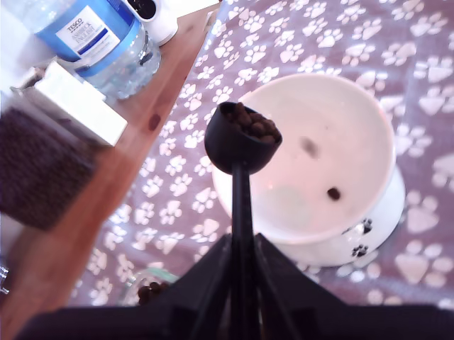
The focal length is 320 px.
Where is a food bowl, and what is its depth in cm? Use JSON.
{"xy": [334, 233], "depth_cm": 20.3}
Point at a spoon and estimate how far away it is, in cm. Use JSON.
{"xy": [241, 151], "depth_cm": 18.3}
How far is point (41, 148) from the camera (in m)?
0.480
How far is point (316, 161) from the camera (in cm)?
25.2
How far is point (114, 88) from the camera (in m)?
0.605
